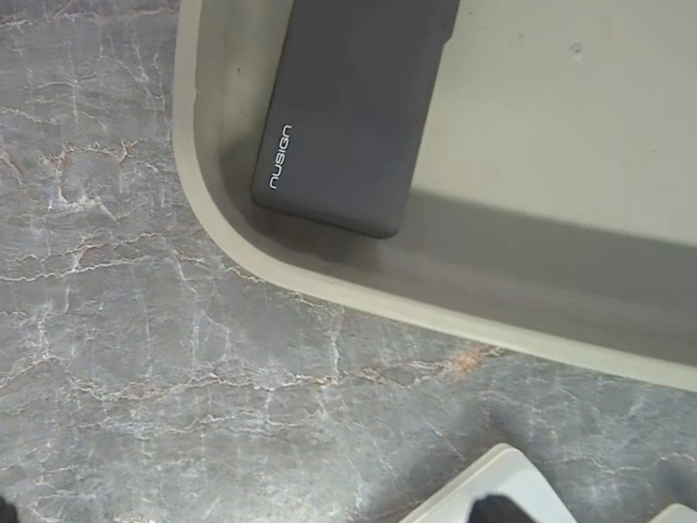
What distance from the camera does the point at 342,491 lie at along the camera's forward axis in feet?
0.904

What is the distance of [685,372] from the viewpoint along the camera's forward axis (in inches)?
9.02

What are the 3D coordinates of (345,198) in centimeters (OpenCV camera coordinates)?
(-0.3, -2.6, 23.7)

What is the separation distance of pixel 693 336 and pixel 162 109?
10.89 inches

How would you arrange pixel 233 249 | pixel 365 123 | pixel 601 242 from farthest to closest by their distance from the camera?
pixel 601 242 → pixel 365 123 → pixel 233 249

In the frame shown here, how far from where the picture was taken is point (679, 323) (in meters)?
0.297

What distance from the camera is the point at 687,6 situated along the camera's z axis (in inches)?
11.35

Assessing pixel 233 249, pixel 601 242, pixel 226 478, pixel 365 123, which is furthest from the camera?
pixel 601 242

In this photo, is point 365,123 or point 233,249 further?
point 365,123

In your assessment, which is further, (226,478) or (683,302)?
(683,302)

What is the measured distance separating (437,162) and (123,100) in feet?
0.526

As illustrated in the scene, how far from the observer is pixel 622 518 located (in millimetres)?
298

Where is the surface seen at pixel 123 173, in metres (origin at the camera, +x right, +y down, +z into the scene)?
(-0.115, -0.042, 0.252)

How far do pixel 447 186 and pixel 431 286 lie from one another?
0.047m

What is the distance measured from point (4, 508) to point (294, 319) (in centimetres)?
18.6

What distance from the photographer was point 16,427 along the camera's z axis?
9.78 inches

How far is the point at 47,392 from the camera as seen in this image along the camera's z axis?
0.821 ft

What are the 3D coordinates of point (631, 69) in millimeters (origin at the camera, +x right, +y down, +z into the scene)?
(131, -88, 286)

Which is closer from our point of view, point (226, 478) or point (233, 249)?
point (233, 249)

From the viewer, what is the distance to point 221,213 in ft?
0.655

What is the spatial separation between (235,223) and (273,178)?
0.035 meters

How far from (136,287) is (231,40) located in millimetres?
127

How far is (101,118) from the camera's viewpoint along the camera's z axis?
24.9 centimetres
